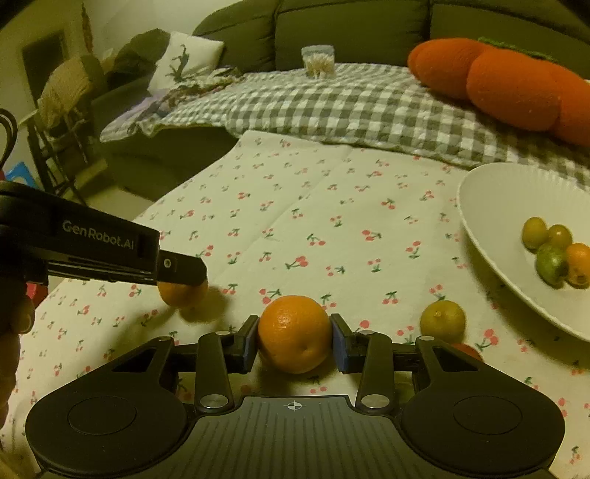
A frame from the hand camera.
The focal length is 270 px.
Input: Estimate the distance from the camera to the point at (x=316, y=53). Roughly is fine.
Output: 47 cm.
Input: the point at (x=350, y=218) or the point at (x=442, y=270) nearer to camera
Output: The point at (x=442, y=270).
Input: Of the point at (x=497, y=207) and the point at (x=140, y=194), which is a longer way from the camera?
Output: The point at (x=140, y=194).
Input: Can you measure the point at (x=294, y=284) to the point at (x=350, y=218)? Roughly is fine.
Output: 9 cm.
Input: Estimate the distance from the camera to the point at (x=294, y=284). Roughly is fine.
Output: 20 cm.
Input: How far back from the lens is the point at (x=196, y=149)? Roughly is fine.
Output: 58 cm.
